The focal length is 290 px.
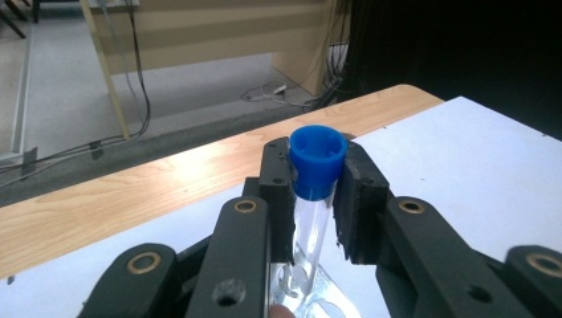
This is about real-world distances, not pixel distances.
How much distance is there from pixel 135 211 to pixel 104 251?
0.058 m

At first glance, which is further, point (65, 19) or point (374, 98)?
point (65, 19)

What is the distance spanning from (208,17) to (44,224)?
128.2 cm

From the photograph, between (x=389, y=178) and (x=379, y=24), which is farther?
(x=379, y=24)

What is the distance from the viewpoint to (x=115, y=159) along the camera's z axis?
4.341 feet

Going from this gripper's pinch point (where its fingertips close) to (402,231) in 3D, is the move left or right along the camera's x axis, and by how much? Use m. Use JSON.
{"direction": "right", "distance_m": 0.017}

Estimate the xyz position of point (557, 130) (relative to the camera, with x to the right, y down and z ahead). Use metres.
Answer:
(0.833, -0.086, 0.859)

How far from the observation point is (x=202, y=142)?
4.793 feet

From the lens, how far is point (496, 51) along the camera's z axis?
37.28 inches

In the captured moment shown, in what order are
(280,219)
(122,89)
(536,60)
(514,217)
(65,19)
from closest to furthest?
(280,219), (514,217), (536,60), (122,89), (65,19)

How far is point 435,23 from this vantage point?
110.3cm

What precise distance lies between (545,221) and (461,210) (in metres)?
0.079

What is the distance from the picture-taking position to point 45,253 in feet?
0.774

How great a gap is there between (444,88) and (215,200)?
116.5 centimetres

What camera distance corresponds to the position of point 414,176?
12.39 inches

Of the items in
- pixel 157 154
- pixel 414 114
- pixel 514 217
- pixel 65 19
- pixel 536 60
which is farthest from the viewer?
pixel 65 19

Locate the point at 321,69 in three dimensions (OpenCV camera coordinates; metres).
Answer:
(0.253, -0.552, 1.773)

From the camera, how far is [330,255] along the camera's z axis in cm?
23.0

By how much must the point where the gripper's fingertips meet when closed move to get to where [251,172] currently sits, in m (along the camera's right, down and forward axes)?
(-0.043, 0.014, 0.217)

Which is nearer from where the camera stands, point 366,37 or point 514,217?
point 514,217

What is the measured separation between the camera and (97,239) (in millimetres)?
249

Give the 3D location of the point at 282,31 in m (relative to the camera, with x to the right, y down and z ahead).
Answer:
(0.014, -0.693, 1.554)

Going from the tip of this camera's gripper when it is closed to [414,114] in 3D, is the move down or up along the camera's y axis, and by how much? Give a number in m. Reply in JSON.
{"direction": "up", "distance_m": 0.073}

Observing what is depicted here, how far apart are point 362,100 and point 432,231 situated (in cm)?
45.6

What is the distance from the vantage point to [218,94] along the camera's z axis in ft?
6.115

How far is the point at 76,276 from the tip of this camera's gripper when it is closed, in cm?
20.0

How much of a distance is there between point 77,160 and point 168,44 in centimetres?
67.6
